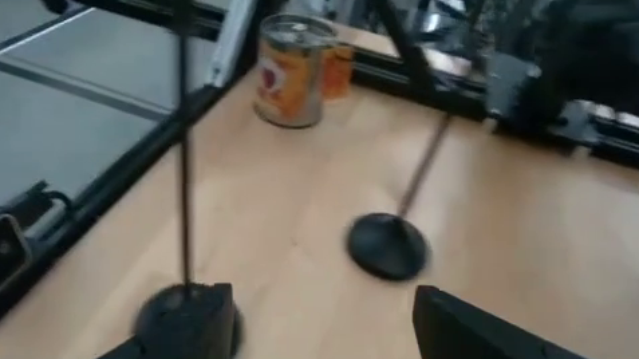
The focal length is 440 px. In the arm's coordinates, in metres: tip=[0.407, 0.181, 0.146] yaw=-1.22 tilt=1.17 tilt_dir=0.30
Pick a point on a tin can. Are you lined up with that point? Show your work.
Tin can: pixel (296, 38)
Going straight down, the gripper lands: below the picture
Error right in the picture ~ 0.002 m
Error up in the picture ~ 0.353 m
Picture right, in the arm's axes = (cos(yaw), sin(yaw)) = (cos(-1.22), sin(-1.22)) = (0.344, -0.939)
Picture up, in the arm's axes = (-sin(yaw), cos(yaw)) = (0.939, 0.344)
Move = error right * picture right + error up * picture up = 0.002 * (0.344, -0.939) + 0.353 * (0.939, 0.344) = (0.332, 0.120) m
New position = tip + move = (0.407, 0.181) + (0.332, 0.120) = (0.739, 0.301) m
Distance to move = sqrt(0.332**2 + 0.120**2) = 0.353 m
Lined up (within 0.02 m)? 0.353 >= 0.02, so no
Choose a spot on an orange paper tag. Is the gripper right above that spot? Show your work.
Orange paper tag: pixel (338, 56)
Going straight down, the gripper lands: below the picture
Error right in the picture ~ 0.044 m
Error up in the picture ~ 0.347 m
Picture right, in the arm's axes = (cos(yaw), sin(yaw)) = (cos(-1.22), sin(-1.22)) = (0.344, -0.939)
Picture up, in the arm's axes = (-sin(yaw), cos(yaw)) = (0.939, 0.344)
Move = error right * picture right + error up * picture up = 0.044 * (0.344, -0.939) + 0.347 * (0.939, 0.344) = (0.341, 0.078) m
New position = tip + move = (0.407, 0.181) + (0.341, 0.078) = (0.748, 0.259) m
Distance to move = sqrt(0.341**2 + 0.078**2) = 0.350 m
Lined up (within 0.02 m)? 0.350 >= 0.02, so no
